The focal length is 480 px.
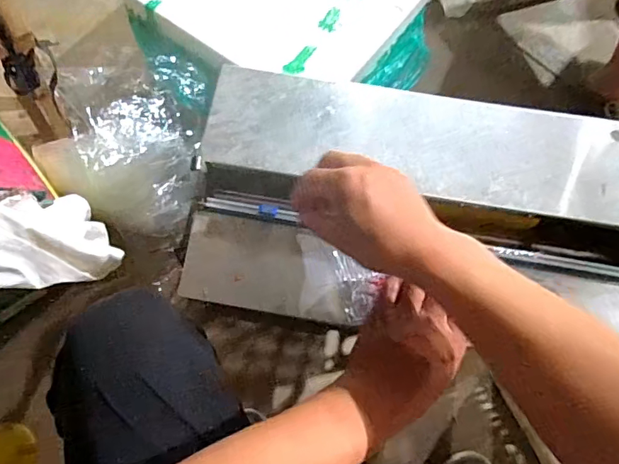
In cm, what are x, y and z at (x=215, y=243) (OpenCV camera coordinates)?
(-10.3, 1.3, 51.4)

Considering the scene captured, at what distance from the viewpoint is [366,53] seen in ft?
2.698

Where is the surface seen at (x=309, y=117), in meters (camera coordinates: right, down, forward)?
(-0.001, -0.127, 0.530)

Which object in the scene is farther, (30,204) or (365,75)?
(365,75)

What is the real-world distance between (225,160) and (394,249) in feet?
0.725

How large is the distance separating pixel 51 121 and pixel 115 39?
0.962 feet

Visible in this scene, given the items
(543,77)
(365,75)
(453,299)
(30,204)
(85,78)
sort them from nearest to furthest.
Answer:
(453,299) → (30,204) → (85,78) → (365,75) → (543,77)

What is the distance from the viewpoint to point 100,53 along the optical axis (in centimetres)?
105.9

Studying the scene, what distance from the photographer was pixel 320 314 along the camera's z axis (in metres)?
0.502

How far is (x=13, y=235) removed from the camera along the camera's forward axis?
520mm

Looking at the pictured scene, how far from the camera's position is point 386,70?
0.862 metres

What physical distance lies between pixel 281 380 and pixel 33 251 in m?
0.474

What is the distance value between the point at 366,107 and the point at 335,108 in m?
0.035

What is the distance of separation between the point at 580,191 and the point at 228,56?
555 millimetres

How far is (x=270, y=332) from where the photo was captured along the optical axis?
86.7 cm

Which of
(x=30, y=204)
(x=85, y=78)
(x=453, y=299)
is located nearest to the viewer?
(x=453, y=299)

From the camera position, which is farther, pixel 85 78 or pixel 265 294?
pixel 85 78

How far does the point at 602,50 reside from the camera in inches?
44.95

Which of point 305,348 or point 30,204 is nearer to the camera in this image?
point 30,204

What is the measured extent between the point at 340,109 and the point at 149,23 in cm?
50.1

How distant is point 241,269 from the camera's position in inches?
20.23

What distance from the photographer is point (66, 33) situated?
1.051 metres

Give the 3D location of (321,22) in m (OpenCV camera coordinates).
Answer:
(0.019, -0.364, 0.828)
